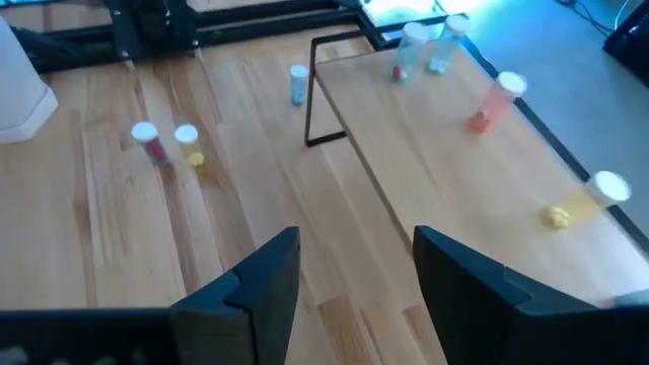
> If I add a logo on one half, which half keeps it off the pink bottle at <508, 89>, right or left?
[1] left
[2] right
1
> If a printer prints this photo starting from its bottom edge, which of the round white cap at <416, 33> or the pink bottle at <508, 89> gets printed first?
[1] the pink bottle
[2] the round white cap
1
